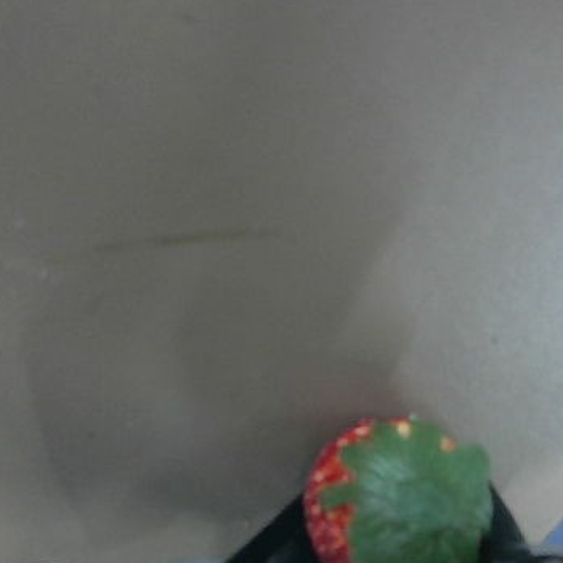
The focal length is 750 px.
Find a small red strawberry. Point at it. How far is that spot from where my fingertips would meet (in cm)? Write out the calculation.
Where the fingertips would meet: pixel (389, 518), depth ~ 15.9 cm
Small red strawberry: pixel (398, 506), depth ~ 12.4 cm
Forward = object depth - fingertip depth = 12.4 - 15.9 = -3.5 cm
Right of the fingertips ~ -0.1 cm
Down from the fingertips ~ -1.1 cm
Distance = sqrt(forward**2 + right**2 + down**2) = sqrt((-3.5)**2 + (-0.1)**2 + (-1.1)**2) = 3.7 cm
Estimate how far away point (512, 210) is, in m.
0.114
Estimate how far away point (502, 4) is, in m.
0.094
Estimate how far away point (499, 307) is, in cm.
12.5
